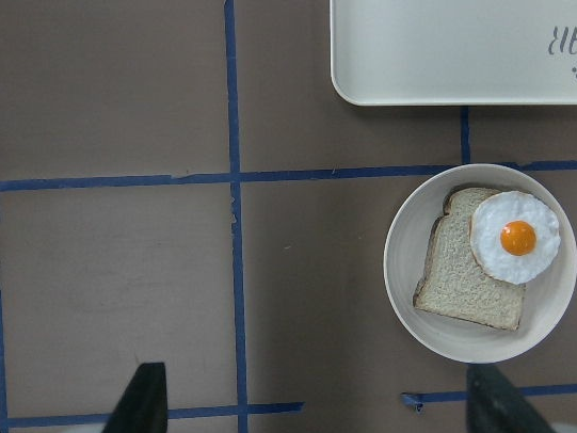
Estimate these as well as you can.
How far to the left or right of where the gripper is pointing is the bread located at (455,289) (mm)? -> right: 165
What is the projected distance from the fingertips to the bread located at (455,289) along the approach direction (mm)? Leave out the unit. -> 326
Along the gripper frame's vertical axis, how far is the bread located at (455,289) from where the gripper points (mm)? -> down: 70
